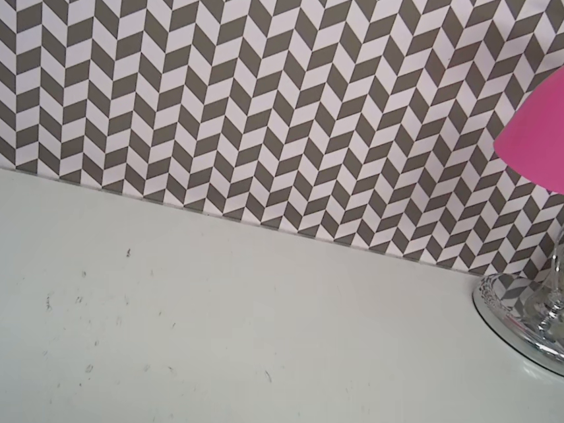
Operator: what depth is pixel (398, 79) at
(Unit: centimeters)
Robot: roughly 52 cm
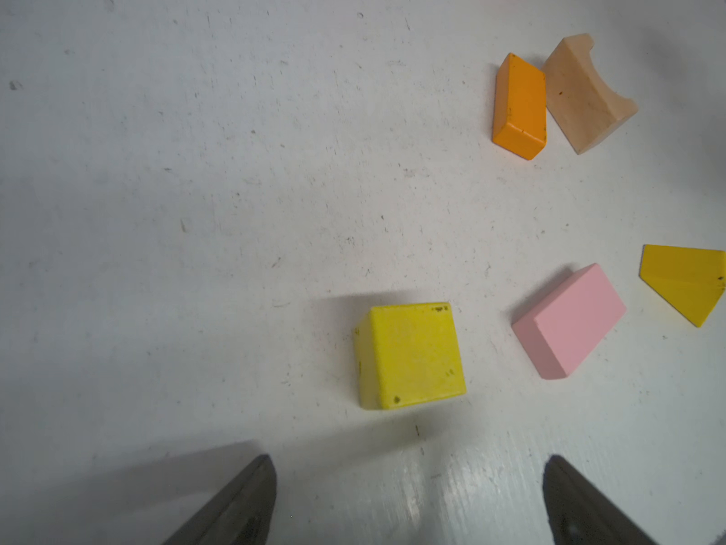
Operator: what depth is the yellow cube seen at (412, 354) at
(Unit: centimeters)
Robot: roughly 9 cm
